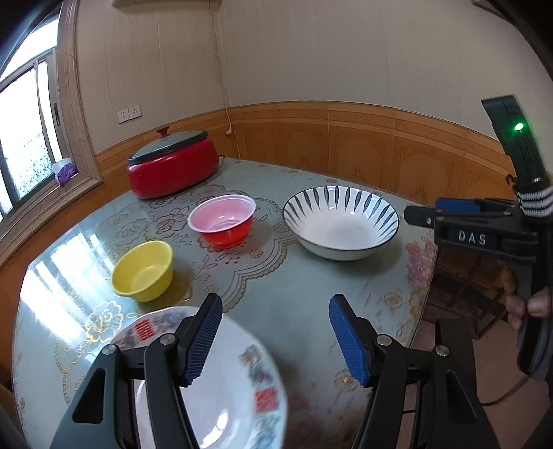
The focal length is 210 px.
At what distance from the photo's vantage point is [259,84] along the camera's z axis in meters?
1.205

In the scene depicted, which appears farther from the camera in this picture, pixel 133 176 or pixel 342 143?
pixel 342 143

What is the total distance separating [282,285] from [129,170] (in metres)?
0.598

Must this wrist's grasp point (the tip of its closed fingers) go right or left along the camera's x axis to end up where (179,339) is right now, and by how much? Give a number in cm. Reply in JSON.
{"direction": "left", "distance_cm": 4.0}

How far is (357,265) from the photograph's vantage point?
0.297m

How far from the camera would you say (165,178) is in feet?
1.753

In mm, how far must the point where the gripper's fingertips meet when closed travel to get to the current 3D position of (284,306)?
137

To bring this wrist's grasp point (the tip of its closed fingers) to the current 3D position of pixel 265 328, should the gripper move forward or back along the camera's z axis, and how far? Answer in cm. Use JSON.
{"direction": "forward", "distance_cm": 10.5}

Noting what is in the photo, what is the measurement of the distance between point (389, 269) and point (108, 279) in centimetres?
50.0

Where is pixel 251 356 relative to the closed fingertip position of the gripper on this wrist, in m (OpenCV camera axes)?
(-0.020, 0.064, 0.031)

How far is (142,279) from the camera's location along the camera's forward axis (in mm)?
303

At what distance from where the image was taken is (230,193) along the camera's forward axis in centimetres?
52.9

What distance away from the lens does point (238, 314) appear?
255 mm

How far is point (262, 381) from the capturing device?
0.474 ft

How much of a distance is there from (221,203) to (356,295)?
0.937 feet

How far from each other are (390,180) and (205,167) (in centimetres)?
97.5

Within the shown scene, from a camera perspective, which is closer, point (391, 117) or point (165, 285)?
point (165, 285)

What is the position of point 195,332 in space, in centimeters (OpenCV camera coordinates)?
(-3.4, 3.9, 8.0)

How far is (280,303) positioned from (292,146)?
52.46 inches

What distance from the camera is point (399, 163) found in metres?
0.949

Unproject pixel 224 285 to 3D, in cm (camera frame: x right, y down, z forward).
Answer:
(-7.3, 6.3, 29.4)

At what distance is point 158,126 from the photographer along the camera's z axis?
1148 mm

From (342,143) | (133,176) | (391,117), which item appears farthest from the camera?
(342,143)

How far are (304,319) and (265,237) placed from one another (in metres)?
0.172

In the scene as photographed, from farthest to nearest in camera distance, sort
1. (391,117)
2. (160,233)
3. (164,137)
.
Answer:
1. (391,117)
2. (164,137)
3. (160,233)

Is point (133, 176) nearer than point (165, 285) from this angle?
No

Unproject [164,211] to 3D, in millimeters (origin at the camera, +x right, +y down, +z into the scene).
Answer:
(-291, -78, 502)
